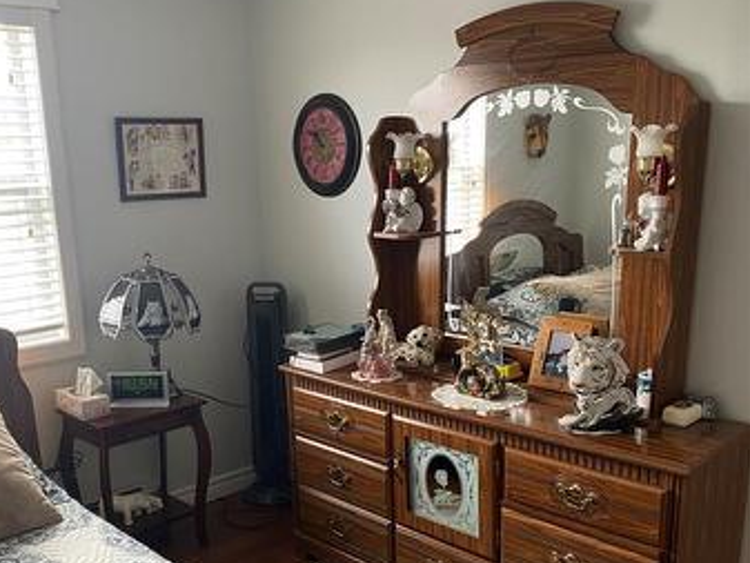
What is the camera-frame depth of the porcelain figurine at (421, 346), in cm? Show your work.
Edge pixels: (397, 346), (439, 346)
True size across the line of sight: about 15.1 cm
Size in the image = 439 - 397 = 42 px
Focal length: about 830 px
Distance from the camera = focal length * true size / size in the image = 830 * 15.1 / 42 = 298.4 cm
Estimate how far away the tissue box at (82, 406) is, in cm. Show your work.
Edge pixels: (55, 400), (109, 409)
True size across the line of sight: about 20.7 cm
Size in the image = sqrt((109 - 55)^2 + (409 - 400)^2) = 55 px
Distance from the camera = focal length * true size / size in the image = 830 * 20.7 / 55 = 312.4 cm
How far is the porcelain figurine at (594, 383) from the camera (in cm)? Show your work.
Edge pixels: (597, 334), (597, 433)
True size across the line of sight: about 27.4 cm
Size in the image = 433 - 334 = 99 px
Distance from the camera = focal length * true size / size in the image = 830 * 27.4 / 99 = 229.7 cm
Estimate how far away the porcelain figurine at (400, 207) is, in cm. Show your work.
Edge pixels: (405, 186), (405, 234)
True size across the line of sight: about 17.1 cm
Size in the image = 234 - 186 = 48 px
Distance from the camera = focal length * true size / size in the image = 830 * 17.1 / 48 = 295.7 cm
